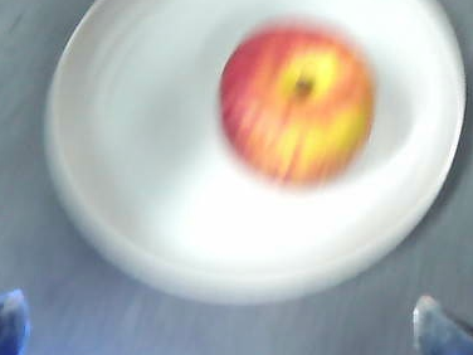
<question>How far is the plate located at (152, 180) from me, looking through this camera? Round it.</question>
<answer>30cm</answer>
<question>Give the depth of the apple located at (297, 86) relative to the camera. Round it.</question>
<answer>23cm</answer>
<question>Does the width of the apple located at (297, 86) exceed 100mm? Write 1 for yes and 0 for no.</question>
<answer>0</answer>
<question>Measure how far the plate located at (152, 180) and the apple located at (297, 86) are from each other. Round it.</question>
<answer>10cm</answer>
